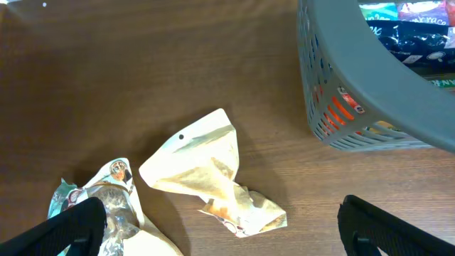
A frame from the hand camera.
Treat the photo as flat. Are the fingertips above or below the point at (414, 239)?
above

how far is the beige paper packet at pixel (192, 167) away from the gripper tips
24.5 cm

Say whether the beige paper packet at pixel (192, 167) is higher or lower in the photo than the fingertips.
higher

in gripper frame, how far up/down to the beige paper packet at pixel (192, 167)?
12.5 cm down

